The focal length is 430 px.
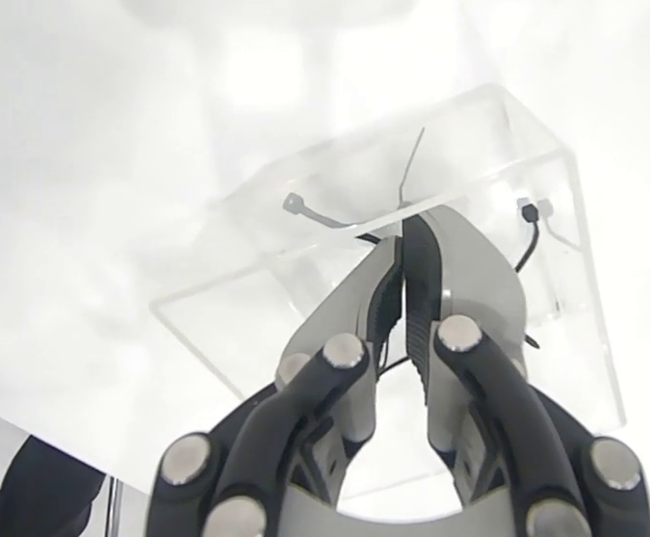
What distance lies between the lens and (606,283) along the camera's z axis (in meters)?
0.135

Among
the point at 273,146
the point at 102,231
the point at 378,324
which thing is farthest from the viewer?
the point at 102,231

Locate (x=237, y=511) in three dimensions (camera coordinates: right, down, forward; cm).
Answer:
(-1.1, 3.2, 6.5)

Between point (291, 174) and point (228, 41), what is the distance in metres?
0.037

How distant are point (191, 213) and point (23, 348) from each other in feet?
0.299

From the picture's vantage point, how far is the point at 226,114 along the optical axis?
0.381ft

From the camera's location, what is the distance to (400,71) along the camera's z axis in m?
0.102

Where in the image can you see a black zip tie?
(327,219)

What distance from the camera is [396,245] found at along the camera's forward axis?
11.4cm

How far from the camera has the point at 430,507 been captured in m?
0.235

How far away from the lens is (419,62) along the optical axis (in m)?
0.100

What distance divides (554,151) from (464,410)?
76 millimetres

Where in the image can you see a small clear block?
(212, 275)

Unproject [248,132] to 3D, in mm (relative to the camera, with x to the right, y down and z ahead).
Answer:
(-19, -37, 118)

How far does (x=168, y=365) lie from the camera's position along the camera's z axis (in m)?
0.181

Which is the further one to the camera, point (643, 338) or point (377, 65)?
point (643, 338)

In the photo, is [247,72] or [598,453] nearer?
[598,453]

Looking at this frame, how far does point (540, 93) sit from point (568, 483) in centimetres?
8.9

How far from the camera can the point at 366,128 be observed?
4.44 inches
